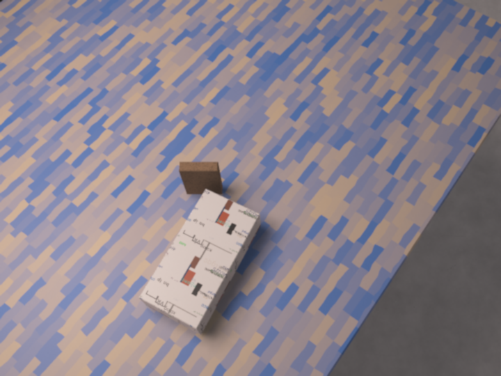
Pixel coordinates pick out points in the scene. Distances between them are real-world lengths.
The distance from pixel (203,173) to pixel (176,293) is 133 mm.
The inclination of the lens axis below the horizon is 64 degrees.
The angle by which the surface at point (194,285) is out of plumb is 90 degrees.
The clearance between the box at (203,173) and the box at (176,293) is 9 mm.
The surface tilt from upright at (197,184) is 0 degrees.
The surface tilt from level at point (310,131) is 0 degrees.
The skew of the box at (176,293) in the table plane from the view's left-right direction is 62 degrees.
